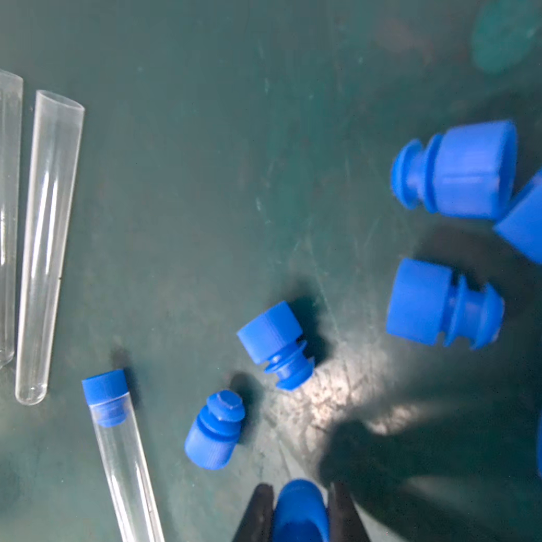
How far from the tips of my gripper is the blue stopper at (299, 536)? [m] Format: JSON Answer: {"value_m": 0.015}
